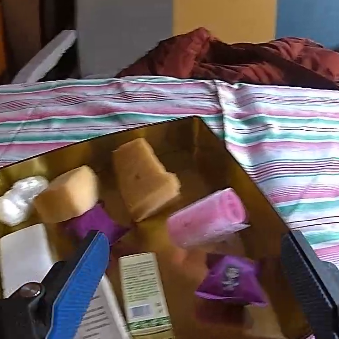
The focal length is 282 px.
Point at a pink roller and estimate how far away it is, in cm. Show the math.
Pixel: (207, 217)
Edge pixels: (170, 240), (242, 204)
Span in pixels = √((242 - 170)² + (240 - 204)²) = 80 px
Real span ≈ 7.2 cm
Distance = focal length × real span / span in pixels = 282 × 7.2 / 80 = 25.4 cm
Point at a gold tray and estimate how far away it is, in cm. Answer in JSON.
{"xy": [210, 138], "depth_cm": 33.4}
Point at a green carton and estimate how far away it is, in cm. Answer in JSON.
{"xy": [145, 290], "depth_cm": 20.2}
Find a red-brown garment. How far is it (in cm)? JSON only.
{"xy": [255, 61], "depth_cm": 64.4}
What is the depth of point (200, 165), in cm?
36.1
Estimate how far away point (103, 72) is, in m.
1.03
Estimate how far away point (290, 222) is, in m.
0.29
